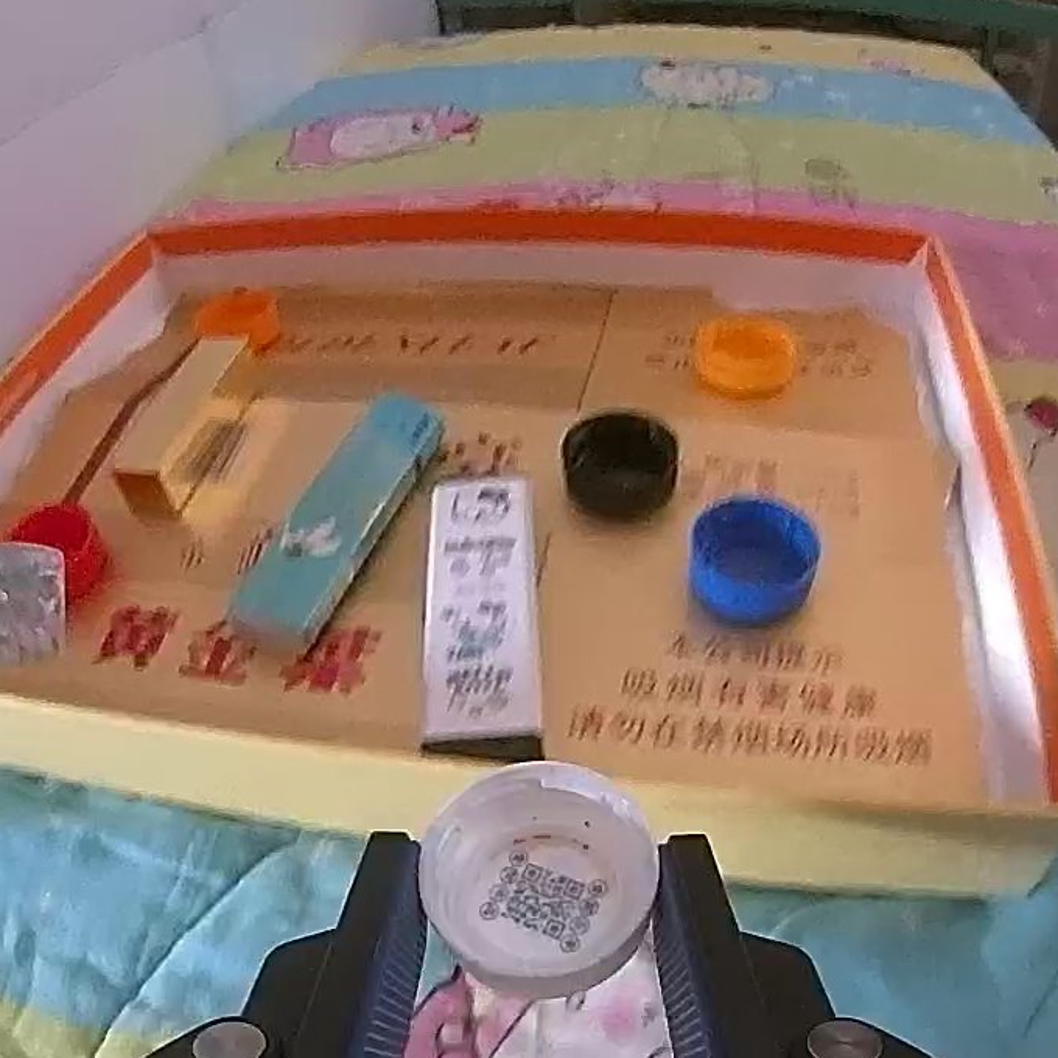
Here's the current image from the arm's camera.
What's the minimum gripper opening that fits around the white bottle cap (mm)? 29
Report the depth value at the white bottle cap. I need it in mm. 119
